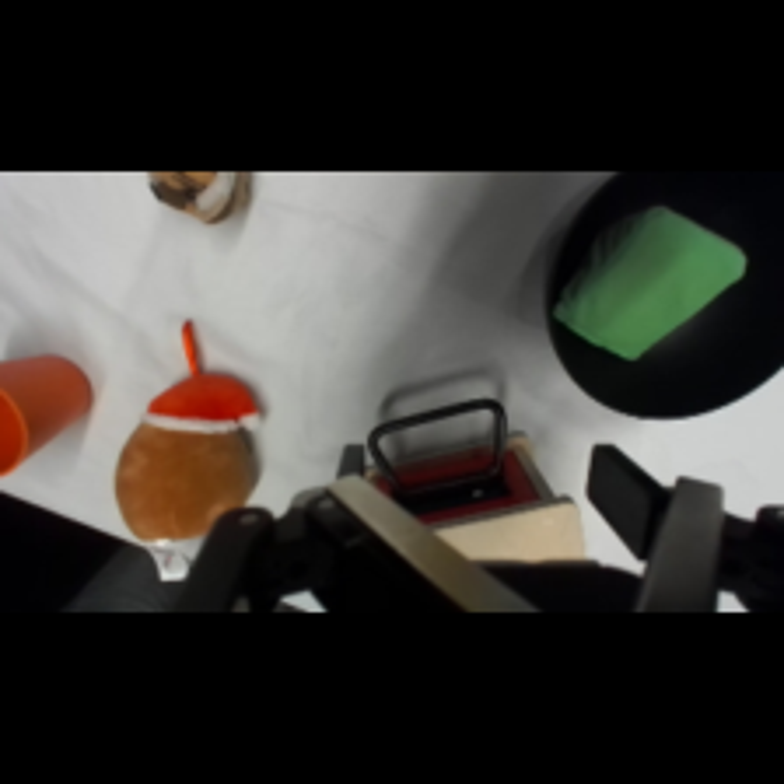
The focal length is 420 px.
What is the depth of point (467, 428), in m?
0.368
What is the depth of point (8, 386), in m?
0.286
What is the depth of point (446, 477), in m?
0.339
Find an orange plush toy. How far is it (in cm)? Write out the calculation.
Location: (190, 460)
Edges: (154, 541), (232, 380)
Span in the image = sqrt((232 - 154)^2 + (541 - 380)^2) = 179 px
Physical span: about 13.4 cm
Depth = focal length * physical span / span in the image = 420 * 13.4 / 179 = 31.4 cm
